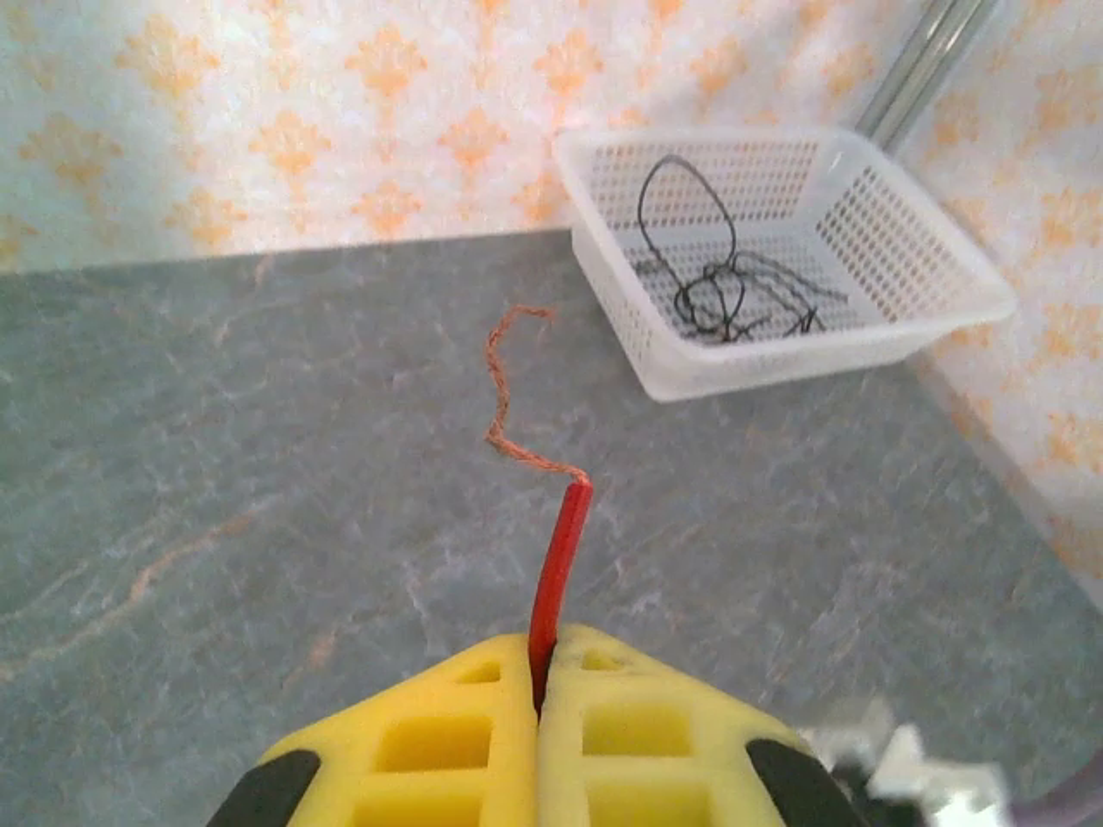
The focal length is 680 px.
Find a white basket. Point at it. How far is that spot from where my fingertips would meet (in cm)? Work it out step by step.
Where the fingertips would meet: pixel (551, 665), depth ≈ 9.4 cm
White basket: pixel (817, 198), depth ≈ 70.9 cm
Ahead = object depth - fingertip depth = 70.9 - 9.4 = 61.5 cm
Right of the fingertips ≈ 28.8 cm
Down from the fingertips ≈ -26.2 cm
Straight-line distance = √(ahead² + right² + down²) = √(61.5² + 28.8² + (-26.2)²) = 72.8 cm
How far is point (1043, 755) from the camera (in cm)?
44.1
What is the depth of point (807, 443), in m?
0.56
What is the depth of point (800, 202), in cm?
71.6
